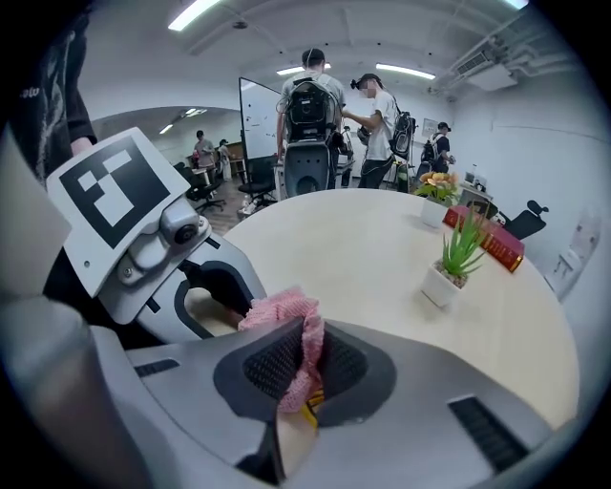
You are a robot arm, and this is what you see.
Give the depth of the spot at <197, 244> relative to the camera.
about 0.104m

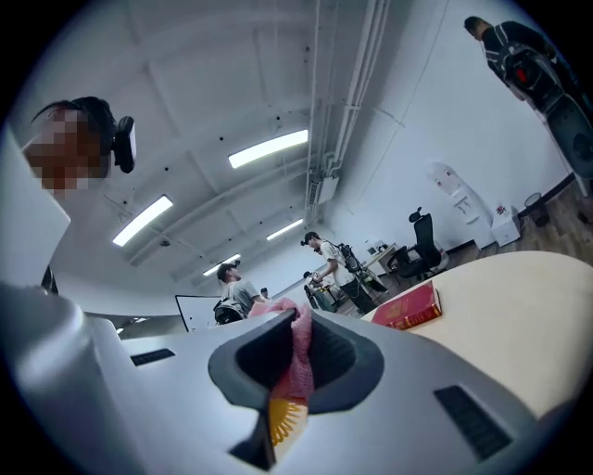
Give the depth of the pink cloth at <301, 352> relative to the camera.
about 0.089m

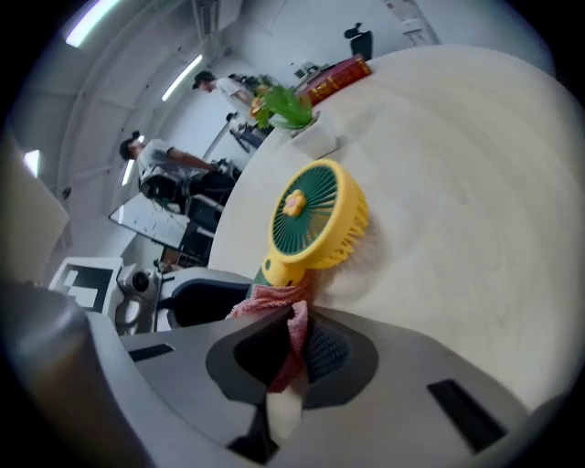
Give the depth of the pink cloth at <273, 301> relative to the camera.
about 0.105m

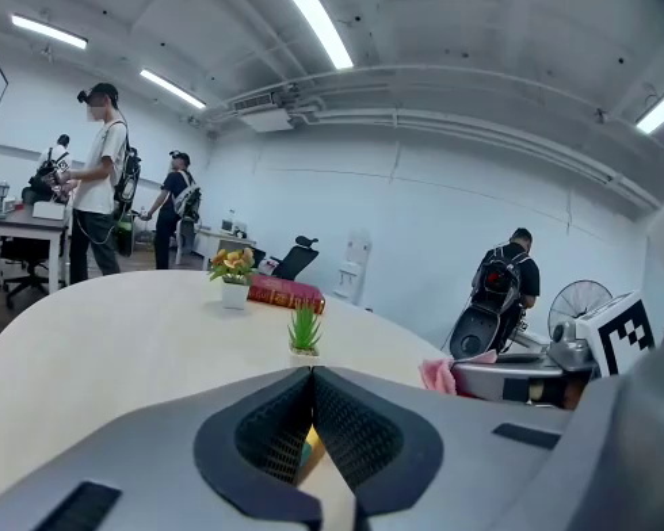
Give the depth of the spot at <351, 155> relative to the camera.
about 2.968m

